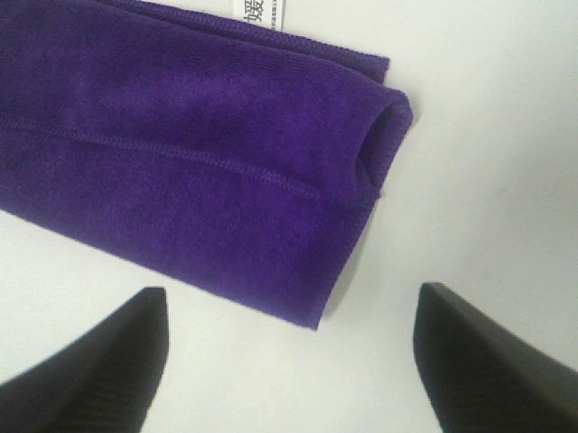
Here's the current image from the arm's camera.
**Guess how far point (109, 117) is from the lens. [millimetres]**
It's about 225 millimetres away.

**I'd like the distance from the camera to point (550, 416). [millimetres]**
The depth is 64 millimetres.

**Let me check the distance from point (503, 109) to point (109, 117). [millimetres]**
My estimate is 188 millimetres.

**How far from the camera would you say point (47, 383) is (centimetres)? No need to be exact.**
About 7 centimetres from the camera.

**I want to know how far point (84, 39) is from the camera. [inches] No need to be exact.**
9 inches or so.

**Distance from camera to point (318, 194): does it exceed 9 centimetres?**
yes

